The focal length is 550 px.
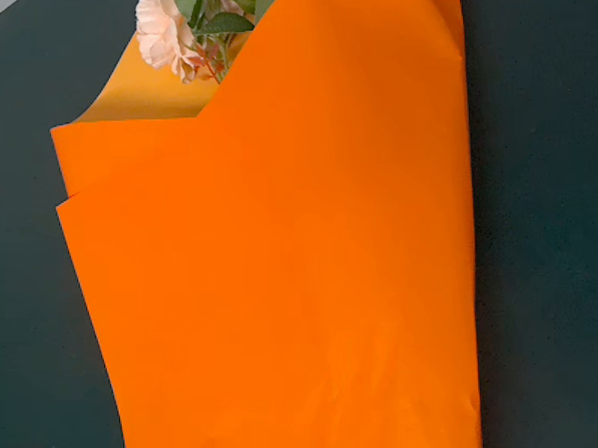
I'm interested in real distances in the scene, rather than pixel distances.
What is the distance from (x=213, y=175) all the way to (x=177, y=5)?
11.3cm

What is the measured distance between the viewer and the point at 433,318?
0.27 metres

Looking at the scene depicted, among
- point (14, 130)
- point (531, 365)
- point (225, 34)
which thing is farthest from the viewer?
point (14, 130)

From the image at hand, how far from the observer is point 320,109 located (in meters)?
0.32

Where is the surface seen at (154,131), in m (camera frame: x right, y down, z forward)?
(-0.097, -0.060, 0.374)

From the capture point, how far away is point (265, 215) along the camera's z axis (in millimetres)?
331

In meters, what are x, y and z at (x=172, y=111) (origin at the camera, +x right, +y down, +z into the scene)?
(-0.093, -0.080, 0.407)

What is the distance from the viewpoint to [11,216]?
457 mm

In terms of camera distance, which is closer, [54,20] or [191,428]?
[191,428]

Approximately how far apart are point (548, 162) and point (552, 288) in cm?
6.2

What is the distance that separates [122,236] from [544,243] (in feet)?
0.84

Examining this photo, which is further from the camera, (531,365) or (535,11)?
(535,11)

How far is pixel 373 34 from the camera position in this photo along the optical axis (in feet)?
1.00

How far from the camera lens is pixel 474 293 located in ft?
0.96

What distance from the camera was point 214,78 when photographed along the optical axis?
0.39 meters

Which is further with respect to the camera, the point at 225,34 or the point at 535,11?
the point at 225,34

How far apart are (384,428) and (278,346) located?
72mm

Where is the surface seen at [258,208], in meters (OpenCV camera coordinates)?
(-0.023, -0.010, 0.334)

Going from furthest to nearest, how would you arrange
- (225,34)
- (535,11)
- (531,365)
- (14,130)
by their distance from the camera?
(14,130) → (225,34) → (535,11) → (531,365)

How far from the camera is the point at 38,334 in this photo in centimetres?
41.8

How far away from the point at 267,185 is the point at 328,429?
0.13m

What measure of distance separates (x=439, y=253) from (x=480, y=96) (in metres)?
0.10

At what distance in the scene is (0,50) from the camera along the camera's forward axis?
1.702 ft
